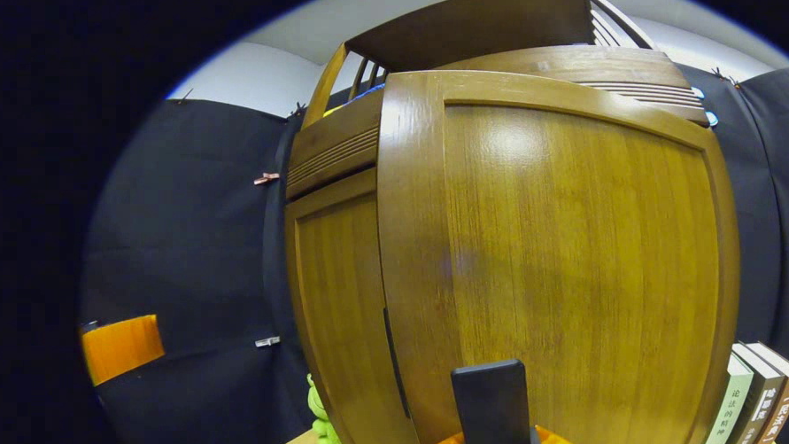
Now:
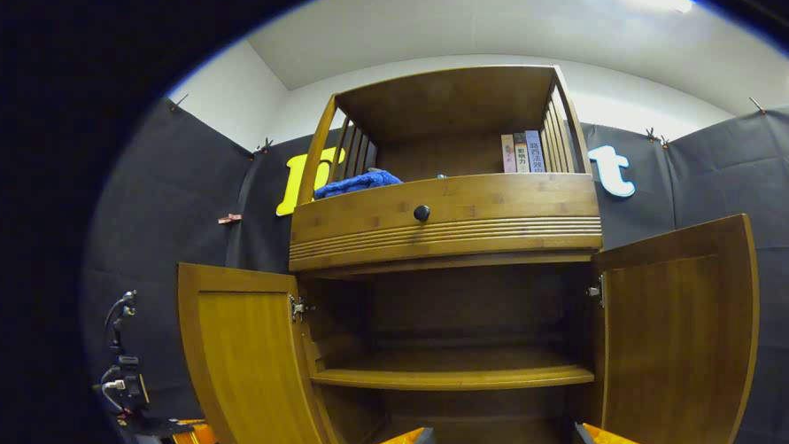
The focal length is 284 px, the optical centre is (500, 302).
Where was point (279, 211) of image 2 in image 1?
hidden
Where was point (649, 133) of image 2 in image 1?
[716, 72]
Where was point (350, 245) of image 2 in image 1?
[344, 154]
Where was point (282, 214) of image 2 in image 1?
hidden
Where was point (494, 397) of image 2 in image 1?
hidden
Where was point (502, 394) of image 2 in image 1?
hidden
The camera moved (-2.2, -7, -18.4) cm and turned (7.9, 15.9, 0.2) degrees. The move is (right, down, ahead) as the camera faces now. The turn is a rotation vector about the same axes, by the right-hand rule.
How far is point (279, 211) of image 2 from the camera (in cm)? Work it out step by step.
In image 1: hidden, so can't triangulate
Depth by eye ≈ 82.1 cm
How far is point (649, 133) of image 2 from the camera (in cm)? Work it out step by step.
In image 1: (716, 72)
Lens distortion: too large to triangulate
Depth by eye ≈ 106.0 cm
